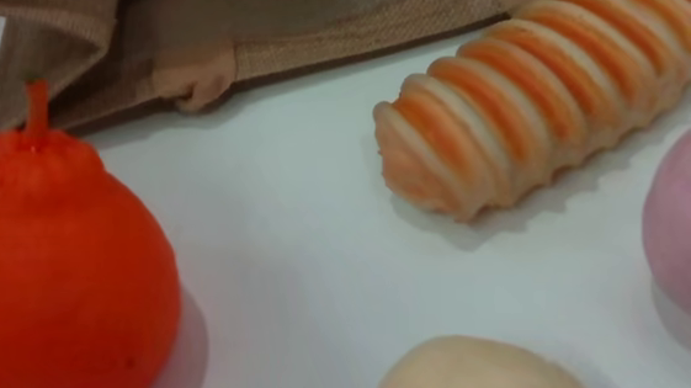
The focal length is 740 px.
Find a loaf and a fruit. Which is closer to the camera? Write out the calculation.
Loaf: pixel (531, 110), depth ≈ 24.5 cm
Fruit: pixel (32, 270), depth ≈ 18.8 cm
Compare the depths: 18.8 < 24.5
Closer to the camera: fruit
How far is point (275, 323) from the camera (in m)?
0.24
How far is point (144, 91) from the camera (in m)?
0.33
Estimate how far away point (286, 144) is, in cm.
30.3
